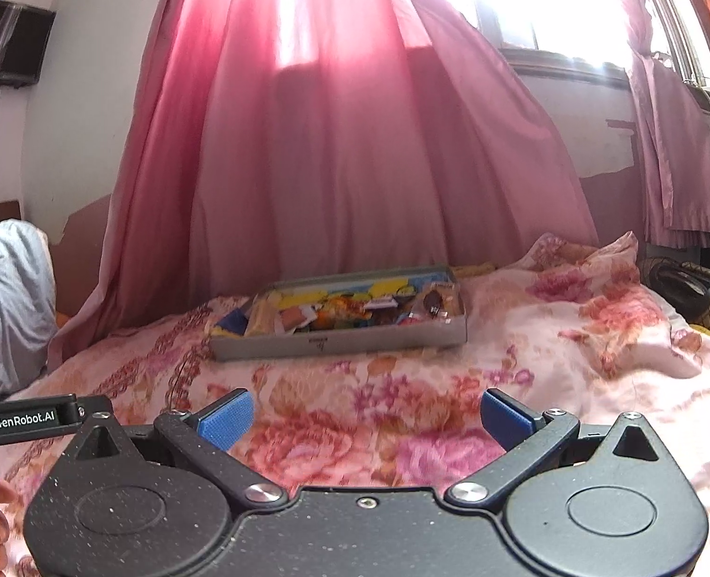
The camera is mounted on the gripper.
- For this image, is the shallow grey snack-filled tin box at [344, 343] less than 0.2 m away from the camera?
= No
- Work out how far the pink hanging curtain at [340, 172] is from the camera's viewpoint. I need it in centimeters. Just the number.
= 71.0
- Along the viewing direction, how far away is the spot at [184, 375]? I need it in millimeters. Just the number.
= 433
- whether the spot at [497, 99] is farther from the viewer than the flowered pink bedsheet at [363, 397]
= Yes
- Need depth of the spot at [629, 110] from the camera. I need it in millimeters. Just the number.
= 587
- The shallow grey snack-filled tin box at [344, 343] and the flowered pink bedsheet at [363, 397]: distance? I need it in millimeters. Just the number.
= 75
